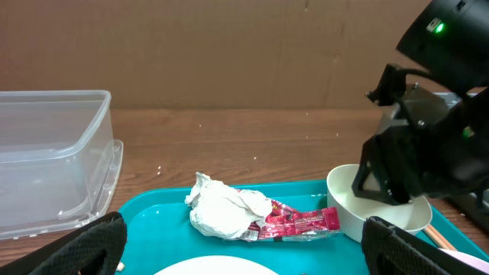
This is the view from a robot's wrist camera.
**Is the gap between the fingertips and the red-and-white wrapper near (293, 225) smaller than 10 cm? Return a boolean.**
False

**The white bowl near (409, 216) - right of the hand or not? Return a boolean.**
True

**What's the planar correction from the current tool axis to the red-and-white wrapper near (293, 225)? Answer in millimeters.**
54 mm right; 140 mm down.

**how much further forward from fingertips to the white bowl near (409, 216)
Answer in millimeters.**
About 153 mm.

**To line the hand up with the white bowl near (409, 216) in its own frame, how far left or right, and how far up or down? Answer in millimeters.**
197 mm right; 141 mm down.

